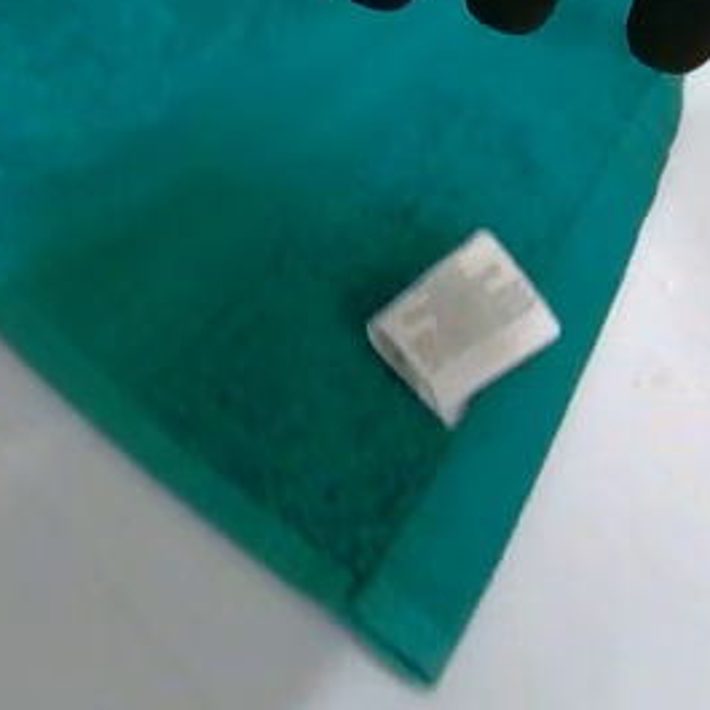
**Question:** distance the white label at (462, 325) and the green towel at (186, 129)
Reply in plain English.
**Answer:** Going straight from the white label to the green towel covers 7.0 cm.

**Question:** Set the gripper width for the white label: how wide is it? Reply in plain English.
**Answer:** A gripper closing on the white label needs an opening of about 2.6 cm.

